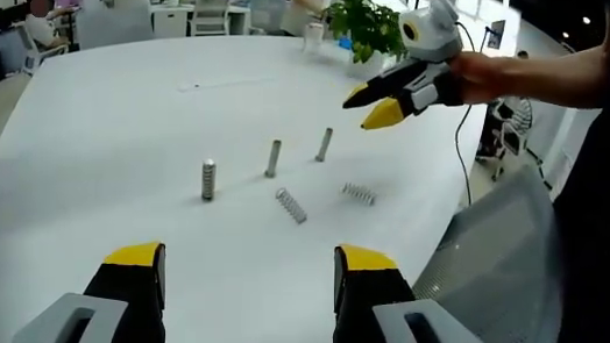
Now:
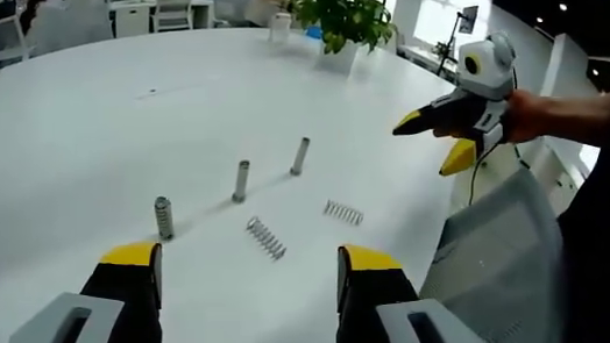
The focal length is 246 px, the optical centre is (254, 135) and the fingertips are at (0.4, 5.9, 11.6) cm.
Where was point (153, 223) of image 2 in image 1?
[198, 185]
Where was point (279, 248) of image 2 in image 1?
[302, 214]
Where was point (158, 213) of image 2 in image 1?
[205, 174]
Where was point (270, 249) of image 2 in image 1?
[294, 215]
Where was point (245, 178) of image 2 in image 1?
[276, 157]
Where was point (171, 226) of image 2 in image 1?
[213, 189]
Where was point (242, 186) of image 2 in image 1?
[273, 164]
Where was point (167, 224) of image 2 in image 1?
[210, 186]
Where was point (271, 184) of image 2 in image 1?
[299, 167]
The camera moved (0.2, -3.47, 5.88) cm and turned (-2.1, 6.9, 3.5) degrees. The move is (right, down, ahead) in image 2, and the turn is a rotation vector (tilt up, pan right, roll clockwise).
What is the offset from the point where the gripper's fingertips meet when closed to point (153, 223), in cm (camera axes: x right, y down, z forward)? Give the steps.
Same point in image 1: (198, 185)
Lens distortion: too large to triangulate
Depth ≈ 24.5 cm
Right of the camera ≈ -11.3 cm
Down from the camera ≈ 9.8 cm
Offset = (right, down, depth) - fingertips = (-11.3, 9.8, 24.5) - (0.4, 5.9, 11.6) = (-11.7, 3.9, 12.9) cm
Is that point where the fingertips would close? no
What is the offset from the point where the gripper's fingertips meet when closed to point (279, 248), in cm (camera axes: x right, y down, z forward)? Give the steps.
Same point in image 1: (302, 214)
Lens distortion: too large to triangulate
Depth ≈ 24.5 cm
Right of the camera ≈ 2.7 cm
Down from the camera ≈ 12.1 cm
Offset = (right, down, depth) - fingertips = (2.7, 12.1, 24.5) - (0.4, 5.9, 11.6) = (2.3, 6.2, 12.9) cm
Is that point where the fingertips would close? no
